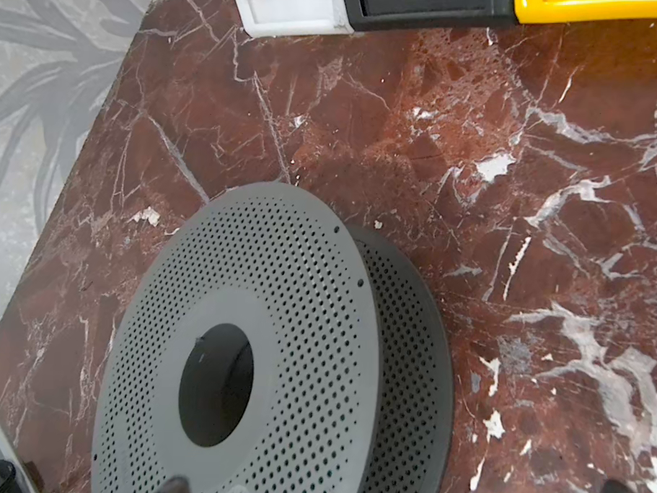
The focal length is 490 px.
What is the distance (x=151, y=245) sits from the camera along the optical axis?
0.46 m

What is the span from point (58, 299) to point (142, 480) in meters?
0.34

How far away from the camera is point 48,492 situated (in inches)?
17.67

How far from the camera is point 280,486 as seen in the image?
207mm

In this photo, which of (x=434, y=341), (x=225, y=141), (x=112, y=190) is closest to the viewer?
(x=434, y=341)

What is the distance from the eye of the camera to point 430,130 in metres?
0.29

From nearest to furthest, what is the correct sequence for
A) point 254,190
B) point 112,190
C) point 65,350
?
1. point 254,190
2. point 65,350
3. point 112,190

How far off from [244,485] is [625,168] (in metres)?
0.22

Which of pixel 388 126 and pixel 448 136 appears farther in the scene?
pixel 388 126

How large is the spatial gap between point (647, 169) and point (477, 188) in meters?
0.08

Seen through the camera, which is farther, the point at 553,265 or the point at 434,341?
the point at 434,341

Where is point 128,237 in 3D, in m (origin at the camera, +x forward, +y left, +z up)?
(0.495, 0.187, 0.010)

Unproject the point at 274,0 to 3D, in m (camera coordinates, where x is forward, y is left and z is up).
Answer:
(0.369, 0.039, 0.175)

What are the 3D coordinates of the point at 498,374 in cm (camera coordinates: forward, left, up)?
(22.6, -8.2, -5.7)

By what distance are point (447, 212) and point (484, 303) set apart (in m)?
0.06

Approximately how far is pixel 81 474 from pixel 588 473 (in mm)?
390

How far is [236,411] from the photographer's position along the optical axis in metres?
0.29

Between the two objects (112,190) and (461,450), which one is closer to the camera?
(461,450)

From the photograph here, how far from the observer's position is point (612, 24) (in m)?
0.23

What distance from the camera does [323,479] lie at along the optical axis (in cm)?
19.4

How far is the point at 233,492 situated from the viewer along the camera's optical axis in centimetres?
22.2

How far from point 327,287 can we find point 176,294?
4.45 inches

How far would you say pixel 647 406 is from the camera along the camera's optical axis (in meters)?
0.18
